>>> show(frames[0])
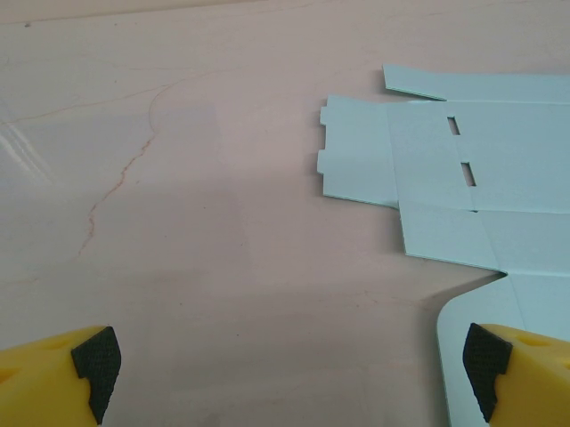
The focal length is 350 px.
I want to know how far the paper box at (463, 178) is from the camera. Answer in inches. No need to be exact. 8
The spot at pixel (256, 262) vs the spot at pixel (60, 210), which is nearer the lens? spot at pixel (256, 262)
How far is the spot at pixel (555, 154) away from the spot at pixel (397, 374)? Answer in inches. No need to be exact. 7
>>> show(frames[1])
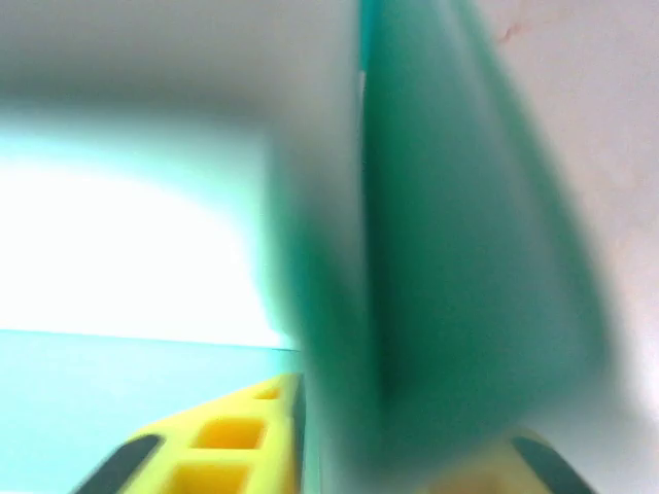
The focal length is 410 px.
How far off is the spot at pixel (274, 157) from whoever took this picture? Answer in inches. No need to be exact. 3
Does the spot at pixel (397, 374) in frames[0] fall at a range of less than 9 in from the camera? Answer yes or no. Yes
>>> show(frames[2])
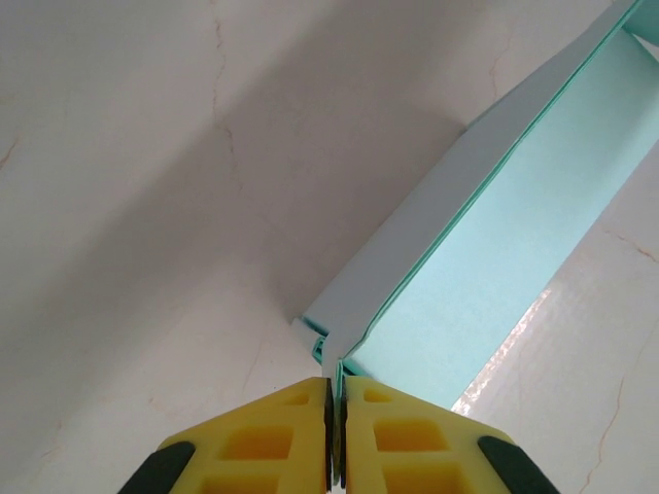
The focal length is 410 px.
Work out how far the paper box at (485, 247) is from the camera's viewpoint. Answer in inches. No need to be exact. 5
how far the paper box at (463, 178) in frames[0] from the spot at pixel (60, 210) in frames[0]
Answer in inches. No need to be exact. 10
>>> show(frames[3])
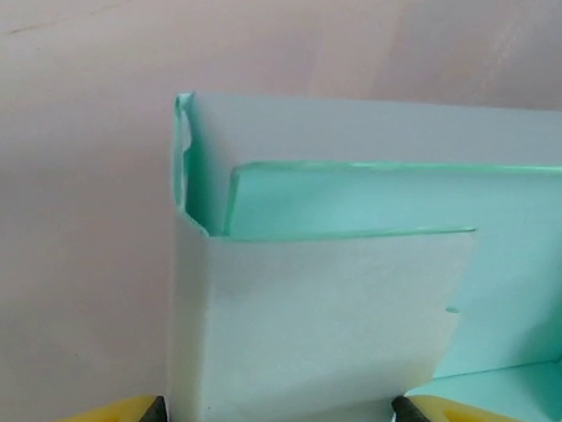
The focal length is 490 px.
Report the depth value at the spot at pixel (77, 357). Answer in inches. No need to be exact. 6
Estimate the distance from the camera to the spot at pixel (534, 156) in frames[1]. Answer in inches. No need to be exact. 3
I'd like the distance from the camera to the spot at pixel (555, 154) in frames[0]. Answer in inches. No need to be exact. 8
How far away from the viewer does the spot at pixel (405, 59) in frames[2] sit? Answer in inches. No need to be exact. 9
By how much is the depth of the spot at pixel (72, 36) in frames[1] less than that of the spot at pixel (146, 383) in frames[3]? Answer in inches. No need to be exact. 3
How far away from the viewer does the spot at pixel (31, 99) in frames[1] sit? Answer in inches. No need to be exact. 3
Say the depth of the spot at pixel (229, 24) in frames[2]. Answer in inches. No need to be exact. 9
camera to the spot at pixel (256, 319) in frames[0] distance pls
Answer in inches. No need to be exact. 6
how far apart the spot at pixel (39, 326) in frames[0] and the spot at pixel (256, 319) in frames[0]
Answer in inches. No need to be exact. 4
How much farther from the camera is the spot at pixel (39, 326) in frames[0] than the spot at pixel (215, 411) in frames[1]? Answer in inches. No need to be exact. 4
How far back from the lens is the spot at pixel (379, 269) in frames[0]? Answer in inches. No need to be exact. 7
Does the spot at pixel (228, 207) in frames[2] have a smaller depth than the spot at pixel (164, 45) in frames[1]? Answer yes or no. No
